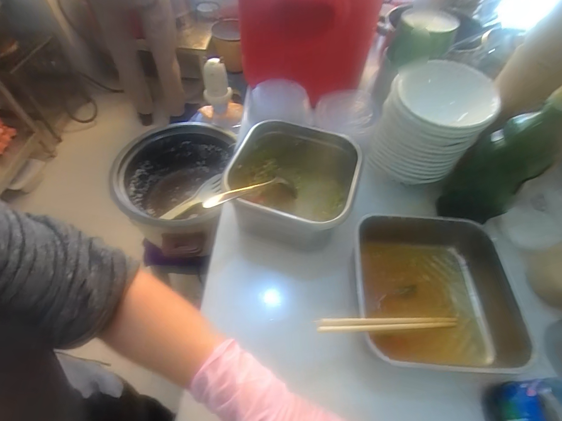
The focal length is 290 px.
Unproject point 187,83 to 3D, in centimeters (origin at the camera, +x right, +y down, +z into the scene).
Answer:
(-54.5, -74.1, 170.9)

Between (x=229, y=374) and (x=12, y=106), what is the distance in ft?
5.838

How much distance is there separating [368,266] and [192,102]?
166.2 cm

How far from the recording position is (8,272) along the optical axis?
0.195 m

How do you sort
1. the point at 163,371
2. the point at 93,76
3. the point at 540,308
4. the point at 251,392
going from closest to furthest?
1. the point at 251,392
2. the point at 163,371
3. the point at 540,308
4. the point at 93,76

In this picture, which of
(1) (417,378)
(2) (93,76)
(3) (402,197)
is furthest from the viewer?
(2) (93,76)

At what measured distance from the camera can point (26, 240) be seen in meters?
0.212

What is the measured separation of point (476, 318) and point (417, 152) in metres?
0.254

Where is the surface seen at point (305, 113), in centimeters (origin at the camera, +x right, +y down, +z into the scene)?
(4.8, -19.3, 58.6)

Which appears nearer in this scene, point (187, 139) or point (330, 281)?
point (330, 281)

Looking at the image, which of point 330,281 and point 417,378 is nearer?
point 417,378

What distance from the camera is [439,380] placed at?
0.355 meters

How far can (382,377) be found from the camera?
1.174 ft

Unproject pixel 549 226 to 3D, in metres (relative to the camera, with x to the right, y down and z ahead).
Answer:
(0.417, 0.025, 0.456)

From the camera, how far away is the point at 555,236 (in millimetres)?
440

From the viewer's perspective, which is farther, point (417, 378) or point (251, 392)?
point (417, 378)

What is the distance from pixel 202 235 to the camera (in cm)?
68.2

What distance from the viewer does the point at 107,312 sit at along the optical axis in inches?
10.18

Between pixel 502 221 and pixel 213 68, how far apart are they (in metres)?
0.779

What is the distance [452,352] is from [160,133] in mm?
830

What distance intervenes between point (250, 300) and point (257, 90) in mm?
376

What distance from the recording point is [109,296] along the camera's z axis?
10.10 inches

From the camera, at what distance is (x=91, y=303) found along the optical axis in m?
0.243
